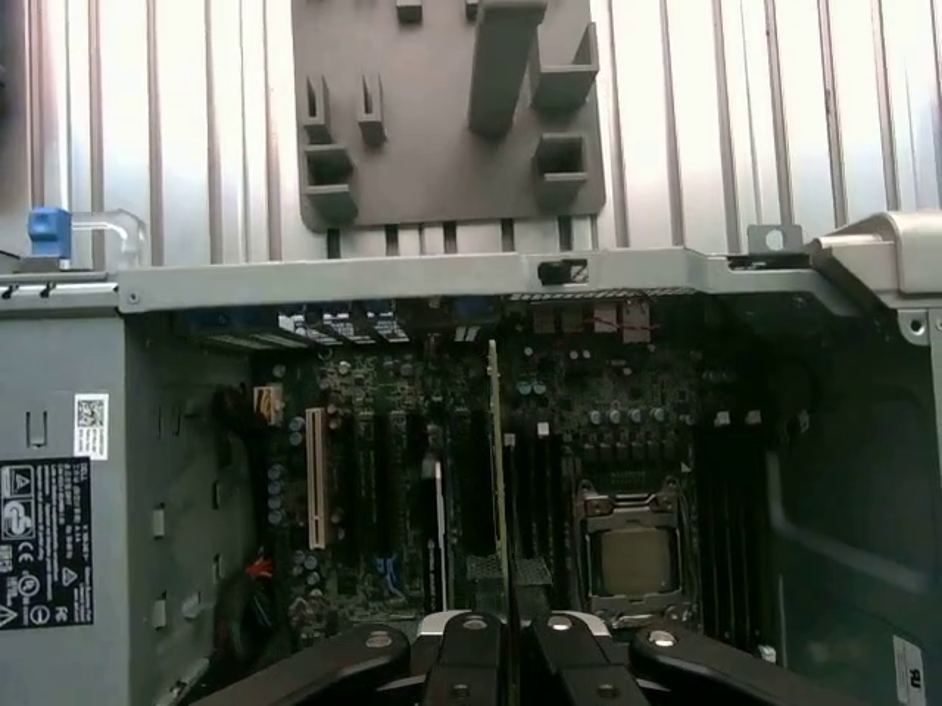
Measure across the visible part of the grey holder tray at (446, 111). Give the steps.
True size ≈ 20.0 cm
Opposite edges: (300, 115), (595, 100)
Size in the image = √((595 - 300)² + (115 - 100)²) = 295 px
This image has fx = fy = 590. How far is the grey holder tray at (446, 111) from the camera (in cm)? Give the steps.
Distance from the camera = focal length × true size / size in the image = 590 × 20.0 / 295 = 40.0 cm
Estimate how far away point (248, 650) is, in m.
0.300
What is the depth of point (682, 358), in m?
0.382
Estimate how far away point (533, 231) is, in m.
0.403
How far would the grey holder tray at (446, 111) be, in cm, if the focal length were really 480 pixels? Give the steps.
Distance from the camera = focal length × true size / size in the image = 480 × 20.0 / 295 = 32.5 cm
